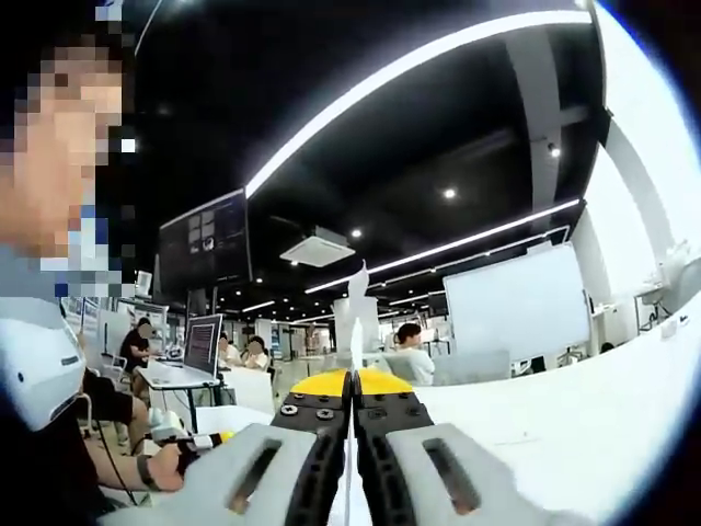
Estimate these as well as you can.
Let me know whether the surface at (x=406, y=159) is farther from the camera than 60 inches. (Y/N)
Y

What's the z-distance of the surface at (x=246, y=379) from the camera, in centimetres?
182.9

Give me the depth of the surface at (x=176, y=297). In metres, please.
1.289

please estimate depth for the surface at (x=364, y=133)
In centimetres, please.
210.2

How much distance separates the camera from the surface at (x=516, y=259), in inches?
43.8

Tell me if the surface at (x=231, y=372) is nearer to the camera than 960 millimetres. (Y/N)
N

